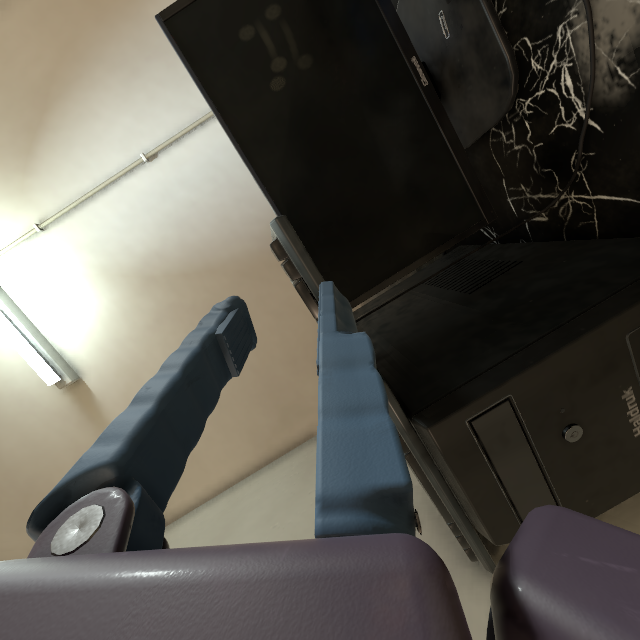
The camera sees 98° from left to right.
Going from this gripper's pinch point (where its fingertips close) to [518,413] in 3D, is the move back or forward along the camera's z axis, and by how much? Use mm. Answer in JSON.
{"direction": "forward", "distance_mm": 48}

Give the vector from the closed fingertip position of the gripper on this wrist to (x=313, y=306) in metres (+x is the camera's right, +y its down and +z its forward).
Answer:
(-0.007, -0.002, 0.041)

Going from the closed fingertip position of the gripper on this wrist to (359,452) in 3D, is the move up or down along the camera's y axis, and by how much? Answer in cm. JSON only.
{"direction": "down", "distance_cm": 4.3}

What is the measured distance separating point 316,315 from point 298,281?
0.108 feet

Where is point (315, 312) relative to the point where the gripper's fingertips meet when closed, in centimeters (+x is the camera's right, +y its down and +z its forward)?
(-0.6, 0.3, 4.2)

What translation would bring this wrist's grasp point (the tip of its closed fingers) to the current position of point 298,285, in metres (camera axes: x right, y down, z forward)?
(-0.020, -0.019, 0.035)

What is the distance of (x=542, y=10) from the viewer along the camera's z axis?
0.270 m

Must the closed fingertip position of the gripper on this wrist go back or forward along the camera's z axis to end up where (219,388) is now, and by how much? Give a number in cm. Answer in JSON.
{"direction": "back", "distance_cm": 4.5}

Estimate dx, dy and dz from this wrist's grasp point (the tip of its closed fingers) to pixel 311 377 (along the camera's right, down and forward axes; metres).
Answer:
(-0.025, 0.170, 0.569)

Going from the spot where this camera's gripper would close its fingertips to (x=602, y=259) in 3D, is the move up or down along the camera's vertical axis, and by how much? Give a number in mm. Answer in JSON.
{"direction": "up", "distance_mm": 56}

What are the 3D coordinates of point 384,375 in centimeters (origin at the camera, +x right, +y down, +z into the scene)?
(7.9, 6.8, 33.5)

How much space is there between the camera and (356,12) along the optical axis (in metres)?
0.360

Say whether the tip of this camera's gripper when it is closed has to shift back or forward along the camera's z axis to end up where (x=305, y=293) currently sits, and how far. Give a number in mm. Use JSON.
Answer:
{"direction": "forward", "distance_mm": 37}

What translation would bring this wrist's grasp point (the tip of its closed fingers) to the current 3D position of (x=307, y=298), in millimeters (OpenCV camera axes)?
(-12, -8, 38)

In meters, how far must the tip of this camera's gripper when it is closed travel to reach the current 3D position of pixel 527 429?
0.221

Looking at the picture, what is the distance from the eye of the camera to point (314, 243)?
396 mm

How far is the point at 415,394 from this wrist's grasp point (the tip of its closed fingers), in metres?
0.152

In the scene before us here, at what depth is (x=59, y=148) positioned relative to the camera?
0.621 m
